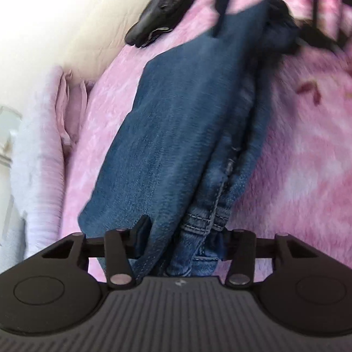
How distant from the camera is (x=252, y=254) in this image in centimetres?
7.7

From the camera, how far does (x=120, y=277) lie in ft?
0.207

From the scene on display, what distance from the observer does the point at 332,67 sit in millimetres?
126

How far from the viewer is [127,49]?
2.526 feet

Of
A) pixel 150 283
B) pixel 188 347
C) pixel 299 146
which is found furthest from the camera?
pixel 299 146

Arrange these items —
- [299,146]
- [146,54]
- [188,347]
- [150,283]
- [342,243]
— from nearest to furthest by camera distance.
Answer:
[188,347] → [150,283] → [342,243] → [299,146] → [146,54]

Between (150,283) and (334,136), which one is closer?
(150,283)

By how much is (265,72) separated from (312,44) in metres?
0.086

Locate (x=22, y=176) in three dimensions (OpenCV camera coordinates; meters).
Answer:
(-0.606, 0.000, 0.627)

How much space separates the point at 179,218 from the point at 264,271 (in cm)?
8.1

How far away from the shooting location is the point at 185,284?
0.060 metres

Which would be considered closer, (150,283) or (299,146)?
(150,283)

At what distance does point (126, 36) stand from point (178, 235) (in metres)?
0.749

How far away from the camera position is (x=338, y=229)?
0.315ft

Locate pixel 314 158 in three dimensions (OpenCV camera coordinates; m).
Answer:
(0.104, -0.014, 0.126)

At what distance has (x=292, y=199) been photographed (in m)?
0.131

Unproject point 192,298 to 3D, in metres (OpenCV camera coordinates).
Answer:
(0.005, 0.037, 0.052)

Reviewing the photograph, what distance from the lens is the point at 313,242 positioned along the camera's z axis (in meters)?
0.108

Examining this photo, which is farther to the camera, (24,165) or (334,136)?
(24,165)

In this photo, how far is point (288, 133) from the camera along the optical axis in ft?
0.503

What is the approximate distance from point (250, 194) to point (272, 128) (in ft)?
0.214

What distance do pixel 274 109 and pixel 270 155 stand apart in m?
0.050

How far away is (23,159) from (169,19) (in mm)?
738
